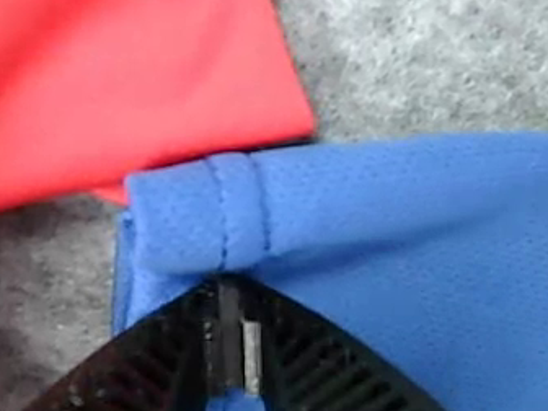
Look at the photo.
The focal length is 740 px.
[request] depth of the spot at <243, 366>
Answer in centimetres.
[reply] 11.5
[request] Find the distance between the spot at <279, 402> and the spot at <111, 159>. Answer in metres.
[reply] 0.039
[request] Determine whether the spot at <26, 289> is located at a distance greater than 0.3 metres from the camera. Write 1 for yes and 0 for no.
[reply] 0
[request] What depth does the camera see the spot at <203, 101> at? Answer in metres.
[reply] 0.098
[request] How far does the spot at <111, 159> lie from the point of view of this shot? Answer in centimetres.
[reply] 9.8
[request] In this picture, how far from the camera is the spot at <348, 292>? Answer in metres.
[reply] 0.119
